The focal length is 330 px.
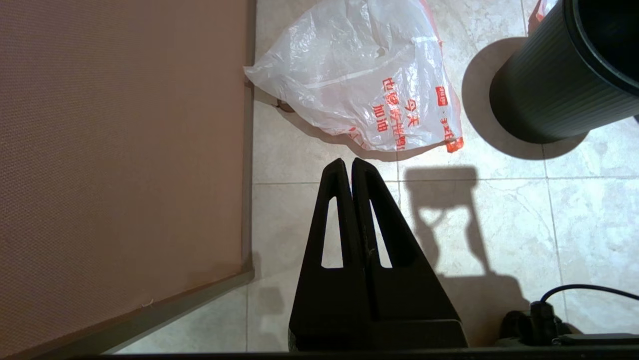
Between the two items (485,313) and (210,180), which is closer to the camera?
(210,180)

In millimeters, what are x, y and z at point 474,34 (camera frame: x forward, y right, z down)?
(734, 354, -339)

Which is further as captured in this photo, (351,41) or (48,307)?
(351,41)

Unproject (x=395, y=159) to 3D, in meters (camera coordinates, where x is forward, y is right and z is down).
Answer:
(0.681, 0.162, -0.053)

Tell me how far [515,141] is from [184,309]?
68.9 cm

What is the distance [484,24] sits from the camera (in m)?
0.74

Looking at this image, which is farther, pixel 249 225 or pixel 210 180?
pixel 249 225

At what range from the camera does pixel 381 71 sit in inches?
23.26

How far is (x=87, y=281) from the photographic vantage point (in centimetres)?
26.6

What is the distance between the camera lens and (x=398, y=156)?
68.2 cm

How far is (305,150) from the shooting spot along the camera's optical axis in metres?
0.69

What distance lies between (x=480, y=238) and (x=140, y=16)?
2.156ft

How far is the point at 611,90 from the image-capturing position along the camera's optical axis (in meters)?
0.42

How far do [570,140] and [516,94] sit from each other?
0.20 m

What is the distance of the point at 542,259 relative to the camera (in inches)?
25.10

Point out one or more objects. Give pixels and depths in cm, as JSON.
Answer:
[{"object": "new bag", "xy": [360, 75], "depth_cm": 62.3}, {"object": "bin", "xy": [549, 95], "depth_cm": 52.0}]

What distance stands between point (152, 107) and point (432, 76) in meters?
0.47

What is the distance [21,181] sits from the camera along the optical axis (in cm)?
21.6
